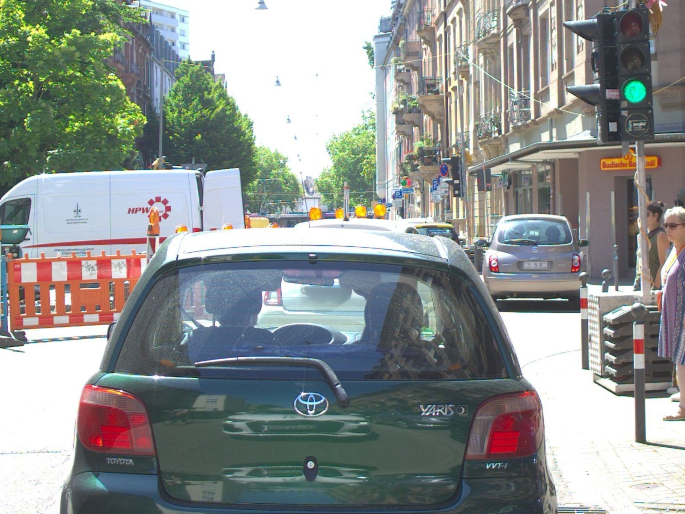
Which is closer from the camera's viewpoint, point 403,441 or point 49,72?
point 403,441

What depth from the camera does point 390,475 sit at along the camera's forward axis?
174 inches

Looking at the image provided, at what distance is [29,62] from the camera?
132 feet

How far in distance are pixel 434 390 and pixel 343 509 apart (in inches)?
19.0

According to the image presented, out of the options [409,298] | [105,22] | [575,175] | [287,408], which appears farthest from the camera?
[105,22]

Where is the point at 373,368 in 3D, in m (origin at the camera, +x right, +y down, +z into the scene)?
(0.10, 0.37, 4.83)

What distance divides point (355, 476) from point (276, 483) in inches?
9.5

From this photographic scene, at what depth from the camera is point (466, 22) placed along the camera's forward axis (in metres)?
68.6

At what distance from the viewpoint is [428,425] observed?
4.46 m

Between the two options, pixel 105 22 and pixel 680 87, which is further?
pixel 105 22

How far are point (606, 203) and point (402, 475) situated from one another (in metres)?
30.7

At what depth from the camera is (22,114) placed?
38455mm

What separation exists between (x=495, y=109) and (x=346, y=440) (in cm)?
5242

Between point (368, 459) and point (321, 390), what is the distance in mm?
252

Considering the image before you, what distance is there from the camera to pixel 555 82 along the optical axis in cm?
4223

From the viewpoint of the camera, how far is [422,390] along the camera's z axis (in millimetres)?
4598

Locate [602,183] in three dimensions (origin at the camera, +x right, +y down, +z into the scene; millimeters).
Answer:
(6089, -1696, 34451)

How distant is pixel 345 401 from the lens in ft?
14.6

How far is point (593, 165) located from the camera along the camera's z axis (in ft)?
116

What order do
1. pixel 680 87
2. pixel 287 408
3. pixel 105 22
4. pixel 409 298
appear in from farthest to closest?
pixel 105 22, pixel 680 87, pixel 409 298, pixel 287 408

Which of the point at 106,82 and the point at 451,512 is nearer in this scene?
the point at 451,512

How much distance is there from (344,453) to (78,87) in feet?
121

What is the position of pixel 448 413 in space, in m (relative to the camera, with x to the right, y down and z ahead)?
(0.32, 0.47, 4.46)
